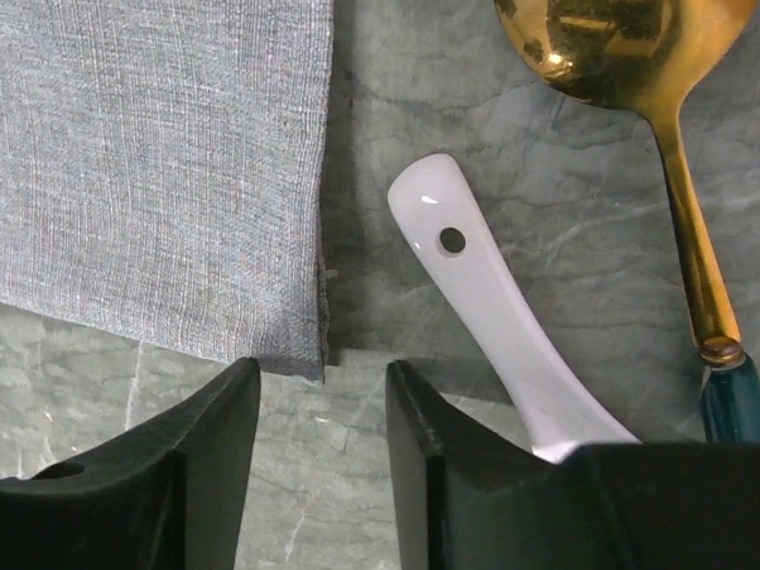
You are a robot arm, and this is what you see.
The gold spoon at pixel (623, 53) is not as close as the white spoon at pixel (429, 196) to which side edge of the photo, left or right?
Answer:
left
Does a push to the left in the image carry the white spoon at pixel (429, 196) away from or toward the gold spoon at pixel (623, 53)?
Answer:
away from
